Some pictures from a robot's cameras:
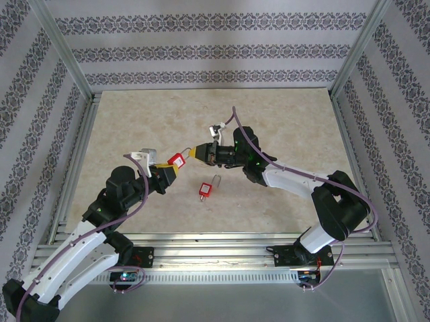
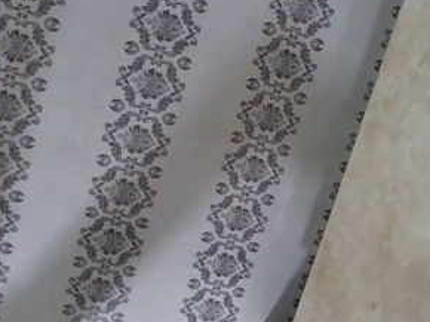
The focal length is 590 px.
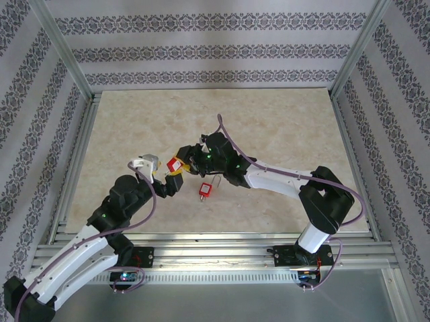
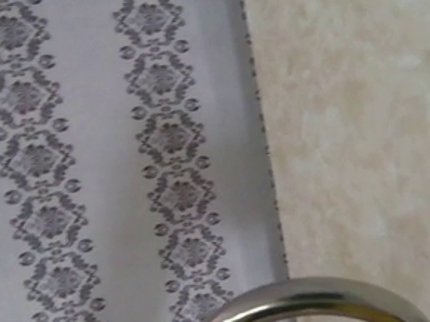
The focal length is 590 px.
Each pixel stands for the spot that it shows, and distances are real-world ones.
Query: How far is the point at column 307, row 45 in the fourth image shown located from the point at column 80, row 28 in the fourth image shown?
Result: 24.8 centimetres
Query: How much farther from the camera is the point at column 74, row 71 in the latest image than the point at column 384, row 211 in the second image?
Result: 8.5 centimetres
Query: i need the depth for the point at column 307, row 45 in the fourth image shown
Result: 43.9 centimetres
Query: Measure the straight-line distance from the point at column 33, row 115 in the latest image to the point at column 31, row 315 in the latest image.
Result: 19.1 centimetres
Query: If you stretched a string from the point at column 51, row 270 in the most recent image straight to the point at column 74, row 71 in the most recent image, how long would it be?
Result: 19.3 centimetres
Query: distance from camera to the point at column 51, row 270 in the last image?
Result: 56.5 centimetres
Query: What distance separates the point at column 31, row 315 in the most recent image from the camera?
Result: 55.8 centimetres
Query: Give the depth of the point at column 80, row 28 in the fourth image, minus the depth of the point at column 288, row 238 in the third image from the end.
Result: -10.2 centimetres
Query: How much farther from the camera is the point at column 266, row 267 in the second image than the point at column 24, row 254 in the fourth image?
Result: 13.1 centimetres
